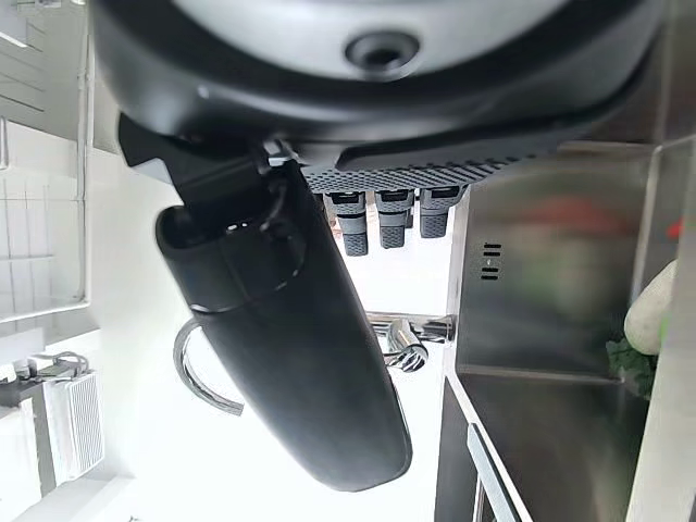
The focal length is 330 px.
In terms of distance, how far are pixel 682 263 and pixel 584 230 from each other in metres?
0.320

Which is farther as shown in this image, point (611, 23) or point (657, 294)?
point (657, 294)

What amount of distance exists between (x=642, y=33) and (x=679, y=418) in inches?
3.98

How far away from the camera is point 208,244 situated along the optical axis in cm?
5.6

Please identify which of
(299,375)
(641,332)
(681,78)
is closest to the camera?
(299,375)

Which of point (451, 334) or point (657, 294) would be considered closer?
point (657, 294)

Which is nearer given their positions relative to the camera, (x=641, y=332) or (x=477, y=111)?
(x=477, y=111)

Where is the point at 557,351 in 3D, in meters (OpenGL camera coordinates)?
(0.249, -0.094, -0.389)

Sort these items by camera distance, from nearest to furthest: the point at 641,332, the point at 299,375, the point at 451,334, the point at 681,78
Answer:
the point at 299,375 < the point at 681,78 < the point at 641,332 < the point at 451,334

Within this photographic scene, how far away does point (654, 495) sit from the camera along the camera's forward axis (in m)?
0.096

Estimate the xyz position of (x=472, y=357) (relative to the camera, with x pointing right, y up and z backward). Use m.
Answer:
(0.155, -0.106, -0.407)

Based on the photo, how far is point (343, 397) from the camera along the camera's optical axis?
7.2cm

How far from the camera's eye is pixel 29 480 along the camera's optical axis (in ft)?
4.063

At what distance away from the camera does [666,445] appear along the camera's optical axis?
94mm

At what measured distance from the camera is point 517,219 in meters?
0.378

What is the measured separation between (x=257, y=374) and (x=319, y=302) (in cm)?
2.1

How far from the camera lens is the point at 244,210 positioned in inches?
2.27

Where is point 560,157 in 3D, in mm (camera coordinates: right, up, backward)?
(233, 127, -359)

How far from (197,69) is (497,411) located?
0.373m

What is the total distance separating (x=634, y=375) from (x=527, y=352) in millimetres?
108

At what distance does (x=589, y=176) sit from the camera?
0.358 m

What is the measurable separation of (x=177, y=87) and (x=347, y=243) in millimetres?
141

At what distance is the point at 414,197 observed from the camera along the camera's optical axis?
0.592ft
